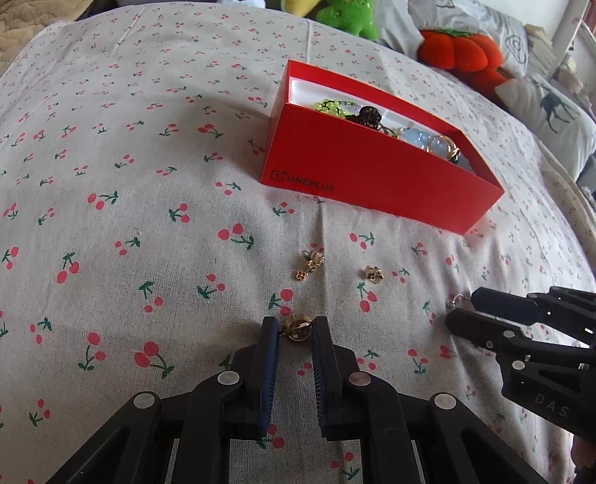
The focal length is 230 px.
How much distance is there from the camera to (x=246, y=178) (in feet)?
0.54

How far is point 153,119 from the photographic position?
17.1 centimetres

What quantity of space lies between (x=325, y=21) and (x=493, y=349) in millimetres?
713

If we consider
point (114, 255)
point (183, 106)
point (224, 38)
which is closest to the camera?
point (114, 255)

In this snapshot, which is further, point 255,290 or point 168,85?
point 168,85

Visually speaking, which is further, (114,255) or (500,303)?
(500,303)

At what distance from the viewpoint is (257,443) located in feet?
0.28

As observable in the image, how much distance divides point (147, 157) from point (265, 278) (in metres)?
0.11

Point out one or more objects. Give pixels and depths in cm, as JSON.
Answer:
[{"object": "gold drop earring", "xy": [311, 262], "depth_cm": 14.5}, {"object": "small gold earring", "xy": [297, 329], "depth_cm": 11.9}, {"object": "small flower stud", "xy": [373, 272], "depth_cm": 15.4}, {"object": "orange pumpkin cushion", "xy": [456, 53], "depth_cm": 59.2}]

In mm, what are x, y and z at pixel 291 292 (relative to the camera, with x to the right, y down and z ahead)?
(-3, 20, 132)

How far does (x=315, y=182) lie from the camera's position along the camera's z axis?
0.555 feet

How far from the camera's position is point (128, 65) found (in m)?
0.23

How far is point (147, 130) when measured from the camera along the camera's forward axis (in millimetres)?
162

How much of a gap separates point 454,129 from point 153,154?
0.867ft

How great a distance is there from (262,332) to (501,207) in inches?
12.57

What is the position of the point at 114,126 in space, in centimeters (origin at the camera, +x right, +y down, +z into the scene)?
(-13.9, -9.4, 15.8)

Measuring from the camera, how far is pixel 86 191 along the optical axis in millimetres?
124

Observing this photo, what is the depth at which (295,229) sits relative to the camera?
155 mm
